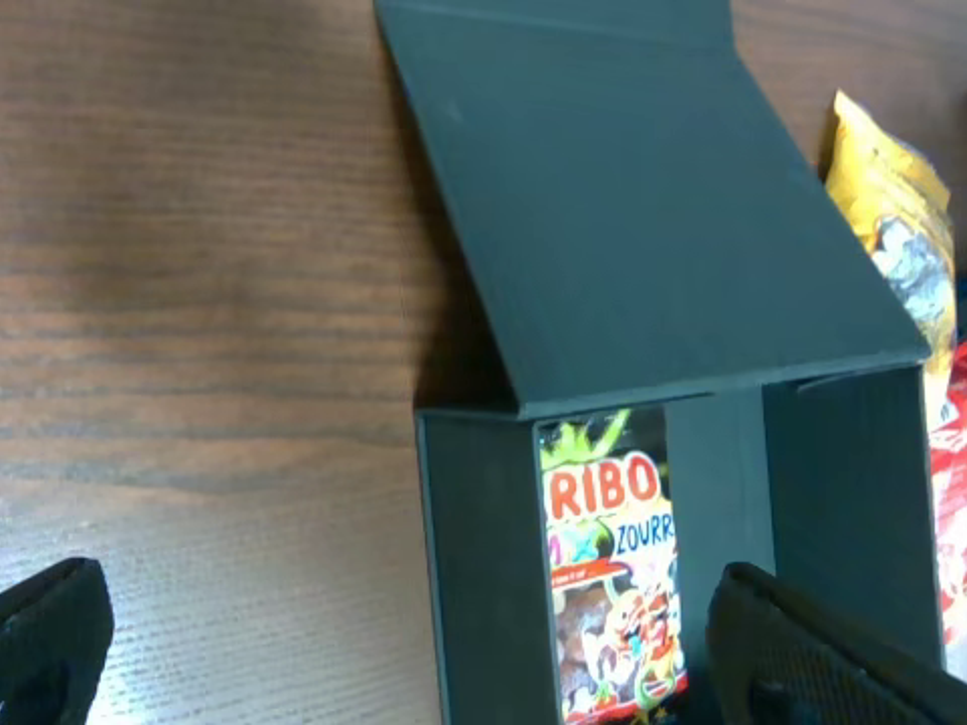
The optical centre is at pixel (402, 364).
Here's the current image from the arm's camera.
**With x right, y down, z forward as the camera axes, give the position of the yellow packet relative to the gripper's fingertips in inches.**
(10.3, -5.0, 9.9)

